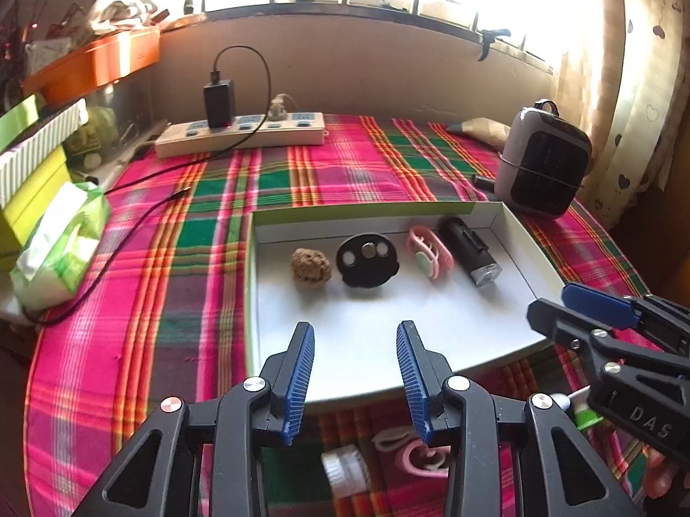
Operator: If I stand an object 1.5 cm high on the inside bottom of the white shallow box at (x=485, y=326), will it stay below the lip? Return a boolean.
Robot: true
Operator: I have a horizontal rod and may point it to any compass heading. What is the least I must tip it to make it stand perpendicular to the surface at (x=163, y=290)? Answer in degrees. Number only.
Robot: 90
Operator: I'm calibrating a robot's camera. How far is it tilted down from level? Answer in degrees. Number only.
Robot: 47
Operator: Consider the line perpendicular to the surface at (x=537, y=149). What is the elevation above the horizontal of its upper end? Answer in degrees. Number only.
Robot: 6
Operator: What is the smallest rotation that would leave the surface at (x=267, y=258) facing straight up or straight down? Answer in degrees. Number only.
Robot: 1
